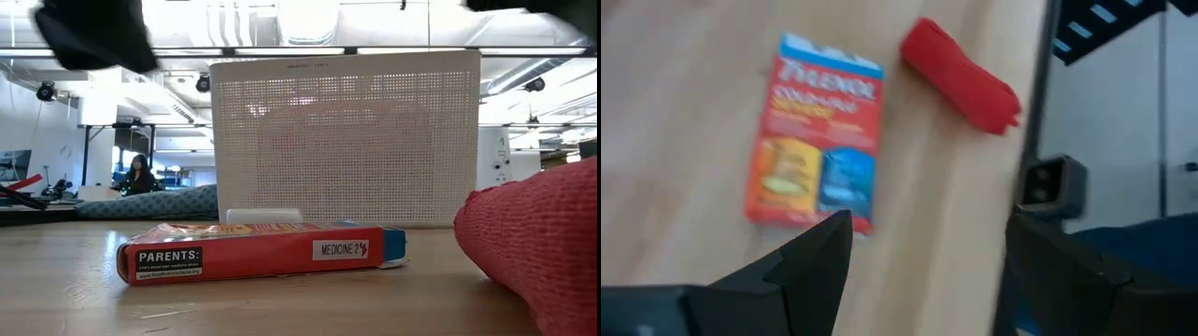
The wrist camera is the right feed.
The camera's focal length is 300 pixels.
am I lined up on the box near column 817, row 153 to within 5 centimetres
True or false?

false

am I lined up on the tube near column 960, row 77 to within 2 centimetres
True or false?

false

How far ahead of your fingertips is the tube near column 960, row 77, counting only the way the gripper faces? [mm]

162 millimetres

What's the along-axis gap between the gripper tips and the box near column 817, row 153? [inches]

4.0 inches

